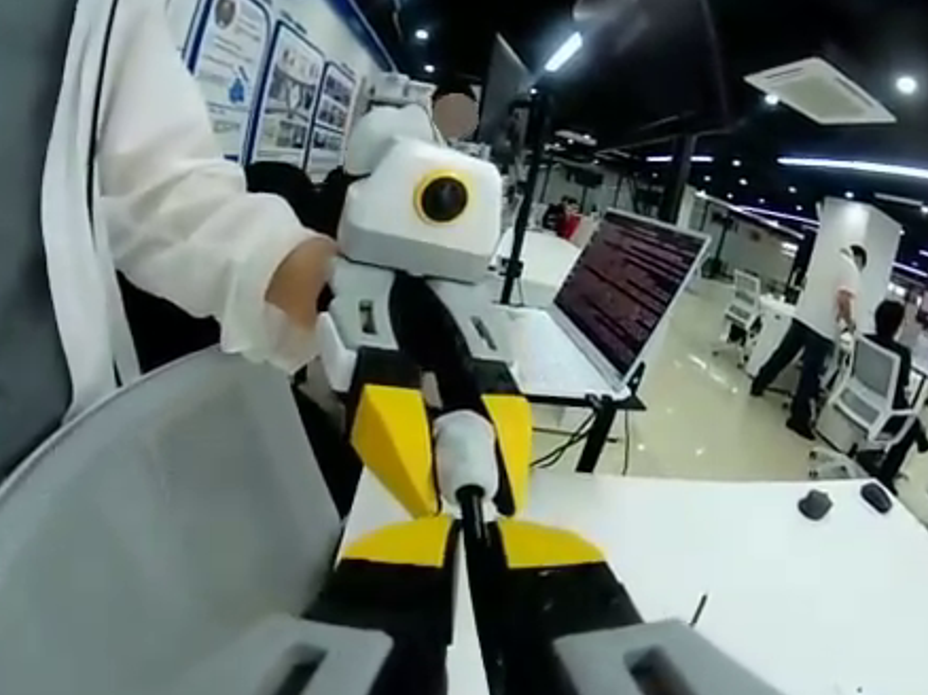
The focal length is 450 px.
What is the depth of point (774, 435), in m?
2.636
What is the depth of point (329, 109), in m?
3.072
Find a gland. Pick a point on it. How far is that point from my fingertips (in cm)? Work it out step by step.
Where the fingertips would meet: at (494, 525), depth ≈ 12.5 cm
Gland: at (462, 452), depth ≈ 13.9 cm
Ahead = object depth - fingertip depth = 13.9 - 12.5 = 1.4 cm
Right of the fingertips ≈ -1.0 cm
Down from the fingertips ≈ -2.0 cm
Distance = √(ahead² + right² + down²) = √(1.4² + (-1.0)² + (-2.0)²) = 2.6 cm
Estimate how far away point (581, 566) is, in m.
0.081
